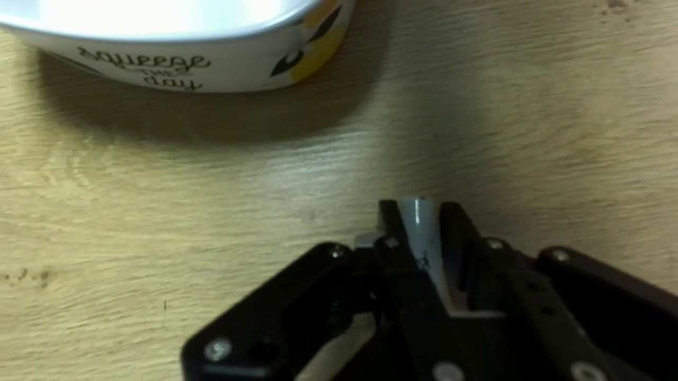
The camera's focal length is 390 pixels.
1. How far is the bowl at (x=238, y=80) from where the picture was taken? Tell me briefly.
Somewhere near 16.9 centimetres.
